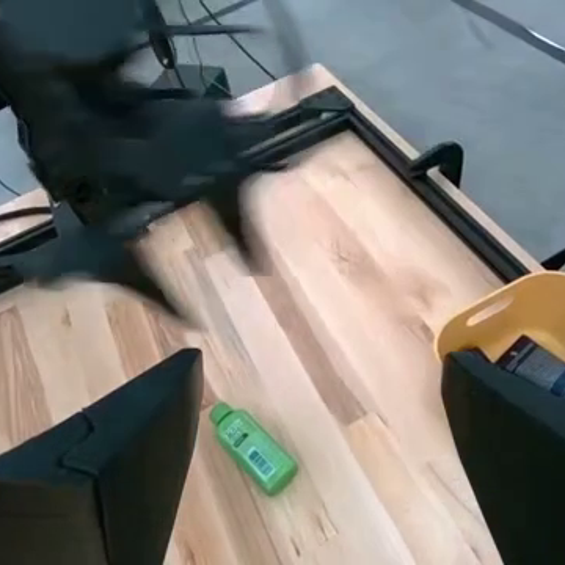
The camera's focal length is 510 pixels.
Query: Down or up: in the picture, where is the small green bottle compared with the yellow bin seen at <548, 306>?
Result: Down.
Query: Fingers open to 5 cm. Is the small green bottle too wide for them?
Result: No.
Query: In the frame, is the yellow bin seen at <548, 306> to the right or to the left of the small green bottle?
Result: Right.
